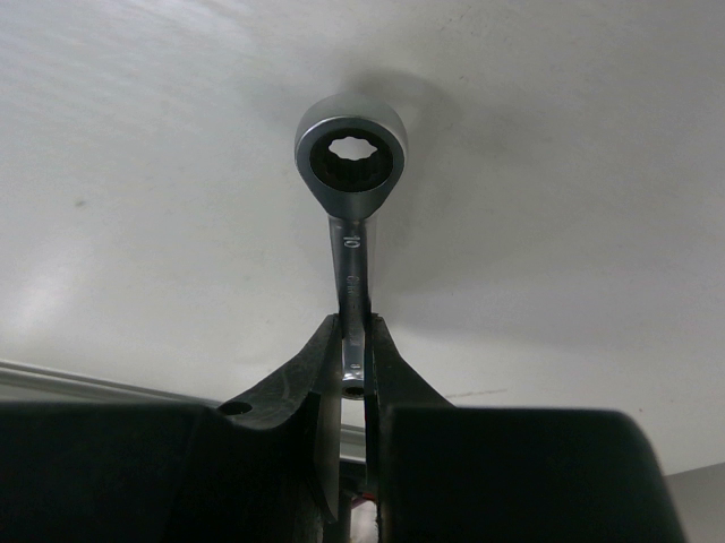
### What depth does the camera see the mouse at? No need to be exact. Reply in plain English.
I can't see the mouse here.

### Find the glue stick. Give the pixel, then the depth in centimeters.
This image doesn't seem to have a glue stick in it.

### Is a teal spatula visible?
no

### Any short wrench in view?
yes

